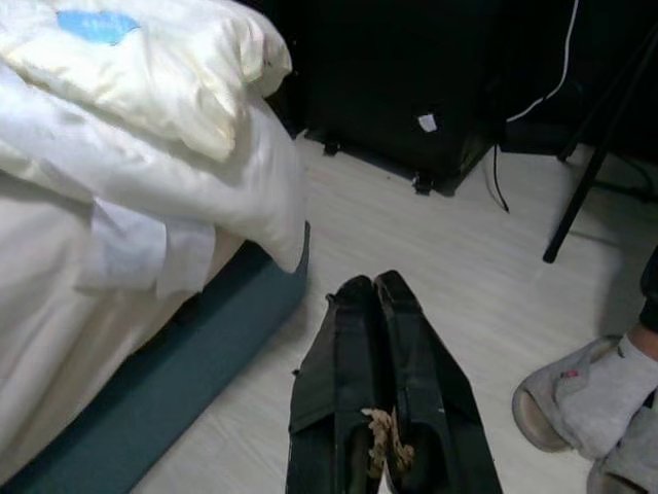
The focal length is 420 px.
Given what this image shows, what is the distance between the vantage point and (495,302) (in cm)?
84.0

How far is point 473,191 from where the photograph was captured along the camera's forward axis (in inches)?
42.59

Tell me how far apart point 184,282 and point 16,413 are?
0.153 metres

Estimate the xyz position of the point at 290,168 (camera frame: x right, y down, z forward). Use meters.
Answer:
(-0.043, -0.083, 0.470)

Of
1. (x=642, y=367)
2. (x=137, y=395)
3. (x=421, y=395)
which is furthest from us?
(x=642, y=367)

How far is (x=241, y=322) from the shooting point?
600 millimetres

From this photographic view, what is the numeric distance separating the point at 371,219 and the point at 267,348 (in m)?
0.401

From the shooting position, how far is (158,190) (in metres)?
0.325

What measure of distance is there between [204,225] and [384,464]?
1.051 ft

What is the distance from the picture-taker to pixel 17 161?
0.908 ft

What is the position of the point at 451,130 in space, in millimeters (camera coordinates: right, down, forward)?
(274, -250, 932)

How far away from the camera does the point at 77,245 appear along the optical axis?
0.312 meters

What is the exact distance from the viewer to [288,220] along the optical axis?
45.4cm

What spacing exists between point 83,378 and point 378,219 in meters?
0.734

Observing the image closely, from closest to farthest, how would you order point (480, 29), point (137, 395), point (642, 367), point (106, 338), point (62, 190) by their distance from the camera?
point (62, 190)
point (106, 338)
point (137, 395)
point (642, 367)
point (480, 29)

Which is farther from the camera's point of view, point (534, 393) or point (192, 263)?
point (534, 393)

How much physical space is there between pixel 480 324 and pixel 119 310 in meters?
0.658

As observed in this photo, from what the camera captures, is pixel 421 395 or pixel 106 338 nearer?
pixel 421 395

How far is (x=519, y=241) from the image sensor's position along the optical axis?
955 mm

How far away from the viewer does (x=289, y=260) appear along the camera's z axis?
1.671 ft

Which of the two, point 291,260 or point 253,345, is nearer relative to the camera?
point 291,260

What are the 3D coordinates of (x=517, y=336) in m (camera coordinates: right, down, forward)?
(0.357, 0.178, 0.789)

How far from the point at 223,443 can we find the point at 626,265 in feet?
2.948
